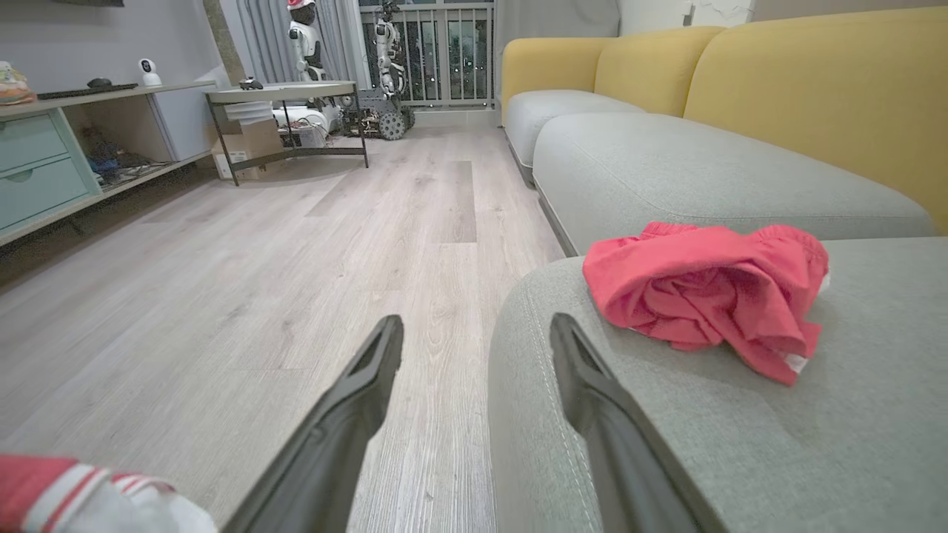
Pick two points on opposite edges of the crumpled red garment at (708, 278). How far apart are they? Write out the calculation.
True span ≈ 10.4 cm
Edge pixels: (684, 351), (725, 227)
Span in pixels = √((725 − 684)² + (351 − 227)²) = 131 px
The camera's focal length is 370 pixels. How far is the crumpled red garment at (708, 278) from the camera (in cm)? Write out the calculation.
Depth = focal length × true span ÷ span in pixels = 370 × 10.4 ÷ 131 = 29.4 cm
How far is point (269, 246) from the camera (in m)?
1.39
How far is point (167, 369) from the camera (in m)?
0.83
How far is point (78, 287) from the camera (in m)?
1.18
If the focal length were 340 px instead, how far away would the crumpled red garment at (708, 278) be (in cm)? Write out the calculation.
Depth = focal length × true span ÷ span in pixels = 340 × 10.4 ÷ 131 = 27.0 cm
